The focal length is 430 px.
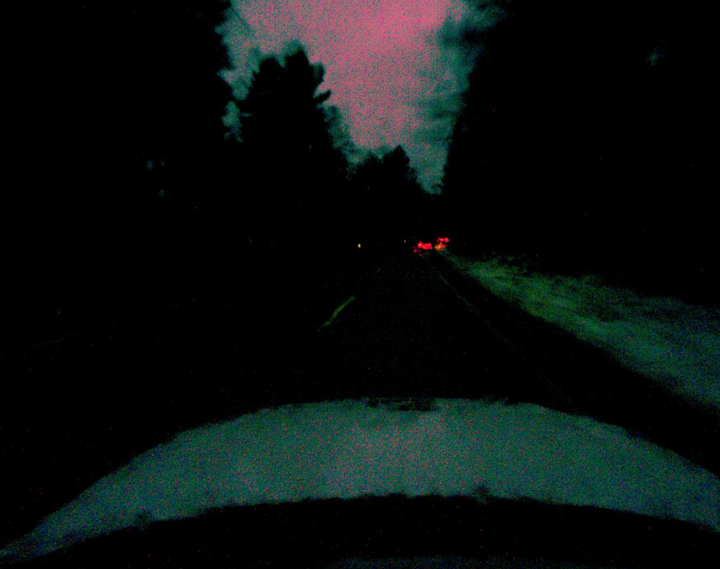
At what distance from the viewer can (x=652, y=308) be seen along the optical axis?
26.4 ft

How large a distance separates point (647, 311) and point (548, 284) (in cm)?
502

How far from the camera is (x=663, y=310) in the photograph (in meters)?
7.64

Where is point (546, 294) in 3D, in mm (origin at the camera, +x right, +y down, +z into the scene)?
(5203, 272, 11290)

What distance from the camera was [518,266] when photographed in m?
18.5

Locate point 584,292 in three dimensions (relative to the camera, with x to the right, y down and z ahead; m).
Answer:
(6.00, 0.20, 10.76)

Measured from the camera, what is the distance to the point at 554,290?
39.1 feet

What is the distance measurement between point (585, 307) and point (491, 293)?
2566 mm

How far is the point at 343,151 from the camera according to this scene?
5855 cm

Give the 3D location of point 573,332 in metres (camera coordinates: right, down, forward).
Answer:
(3.51, 0.75, 6.72)

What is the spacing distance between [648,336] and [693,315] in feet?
5.29

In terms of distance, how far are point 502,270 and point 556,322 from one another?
12.2 meters

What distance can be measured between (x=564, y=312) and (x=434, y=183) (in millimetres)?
46712

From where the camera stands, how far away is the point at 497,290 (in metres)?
11.7

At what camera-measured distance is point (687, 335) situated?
6.11 metres

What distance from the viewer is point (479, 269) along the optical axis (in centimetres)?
2013

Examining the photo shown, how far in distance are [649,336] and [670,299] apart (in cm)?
251

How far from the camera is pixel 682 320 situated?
691 cm
